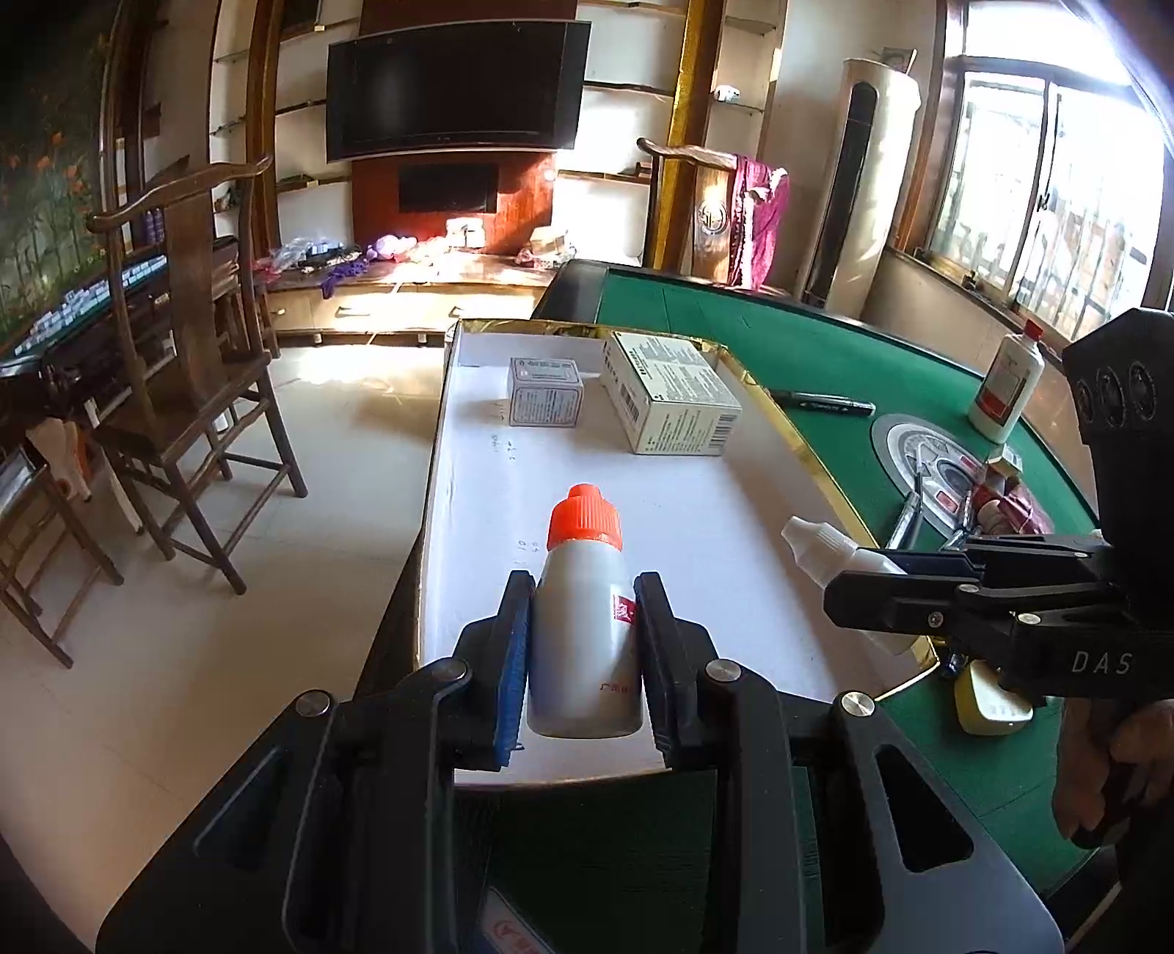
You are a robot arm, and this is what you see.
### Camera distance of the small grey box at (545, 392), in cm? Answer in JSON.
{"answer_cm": 27.8}

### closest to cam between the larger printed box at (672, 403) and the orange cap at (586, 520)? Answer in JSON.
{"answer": "orange cap"}

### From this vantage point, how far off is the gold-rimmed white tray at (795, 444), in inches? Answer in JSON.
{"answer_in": 11.1}

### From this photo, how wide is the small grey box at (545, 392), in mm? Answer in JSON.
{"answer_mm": 47}

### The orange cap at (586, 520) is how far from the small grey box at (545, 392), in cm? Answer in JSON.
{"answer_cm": 17.6}

